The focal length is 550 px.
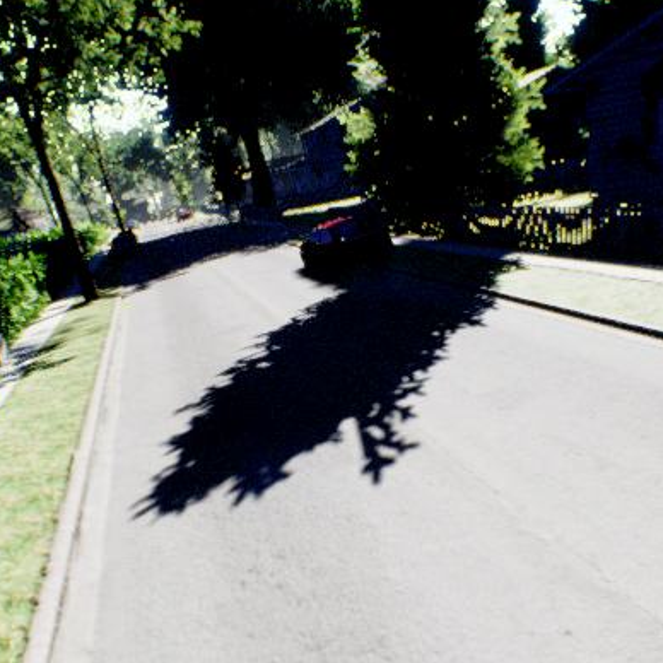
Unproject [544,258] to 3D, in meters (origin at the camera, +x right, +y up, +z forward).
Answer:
(5.74, 1.91, 14.77)

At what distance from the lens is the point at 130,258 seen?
41915 millimetres

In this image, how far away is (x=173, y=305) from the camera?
1959cm

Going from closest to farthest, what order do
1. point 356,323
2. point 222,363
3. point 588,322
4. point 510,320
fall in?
point 588,322, point 510,320, point 222,363, point 356,323

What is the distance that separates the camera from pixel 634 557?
432 centimetres

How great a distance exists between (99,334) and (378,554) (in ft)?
46.0

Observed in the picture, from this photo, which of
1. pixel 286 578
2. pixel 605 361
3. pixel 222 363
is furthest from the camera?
pixel 222 363

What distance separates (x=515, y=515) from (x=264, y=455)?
3.46 metres

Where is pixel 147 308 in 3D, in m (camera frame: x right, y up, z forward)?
(-6.63, 0.77, 19.98)

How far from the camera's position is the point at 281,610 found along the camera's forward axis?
4535mm

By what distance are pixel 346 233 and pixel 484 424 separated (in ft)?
40.5

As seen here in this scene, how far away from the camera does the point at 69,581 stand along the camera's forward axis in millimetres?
5523

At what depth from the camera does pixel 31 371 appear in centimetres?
1387

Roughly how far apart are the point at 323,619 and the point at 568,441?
3493mm

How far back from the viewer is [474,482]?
5.76 meters

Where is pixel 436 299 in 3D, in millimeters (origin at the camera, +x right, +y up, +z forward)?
(2564, 729, 13320)

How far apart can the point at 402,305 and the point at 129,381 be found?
656 centimetres

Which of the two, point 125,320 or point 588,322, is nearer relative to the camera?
point 588,322

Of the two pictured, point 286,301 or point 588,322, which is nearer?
point 588,322

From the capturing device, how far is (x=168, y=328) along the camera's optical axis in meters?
16.0

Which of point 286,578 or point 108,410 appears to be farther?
point 108,410

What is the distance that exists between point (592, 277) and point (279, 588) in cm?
1021

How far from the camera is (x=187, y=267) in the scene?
29549 mm
